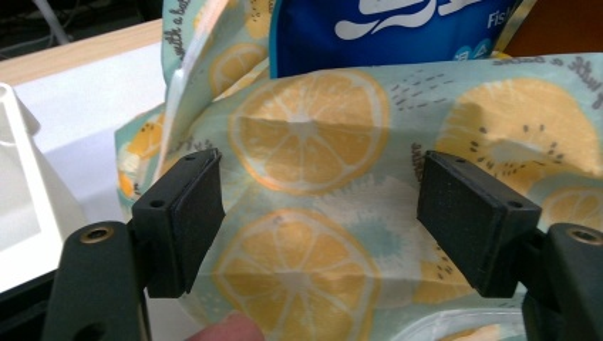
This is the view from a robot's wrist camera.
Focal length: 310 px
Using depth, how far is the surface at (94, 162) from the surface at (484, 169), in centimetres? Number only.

24.5

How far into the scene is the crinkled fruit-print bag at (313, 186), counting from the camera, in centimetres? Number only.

10.0

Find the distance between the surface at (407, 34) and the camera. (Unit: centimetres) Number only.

11.7

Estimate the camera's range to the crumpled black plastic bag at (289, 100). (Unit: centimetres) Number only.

not visible

